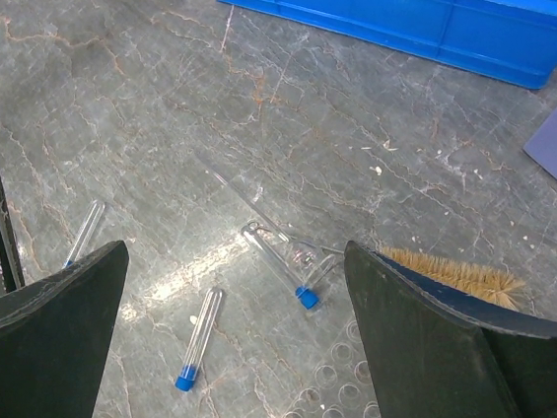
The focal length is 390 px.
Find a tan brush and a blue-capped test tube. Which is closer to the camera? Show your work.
Tan brush: at (496, 287), depth ≈ 25.5 cm
Blue-capped test tube: at (185, 381), depth ≈ 30.8 cm
Compare the depths: 25.5 < 30.8
Closer: tan brush
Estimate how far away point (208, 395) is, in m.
0.31
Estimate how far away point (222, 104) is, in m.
0.39
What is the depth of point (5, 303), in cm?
9.0
